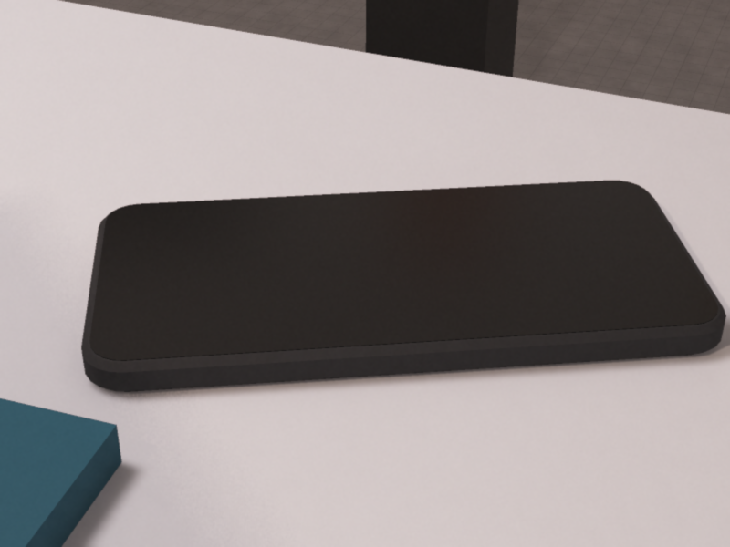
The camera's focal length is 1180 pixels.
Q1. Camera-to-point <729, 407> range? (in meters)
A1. 0.250 m

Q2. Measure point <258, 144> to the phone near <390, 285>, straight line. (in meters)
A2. 0.094 m

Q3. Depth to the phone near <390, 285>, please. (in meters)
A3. 0.273 m

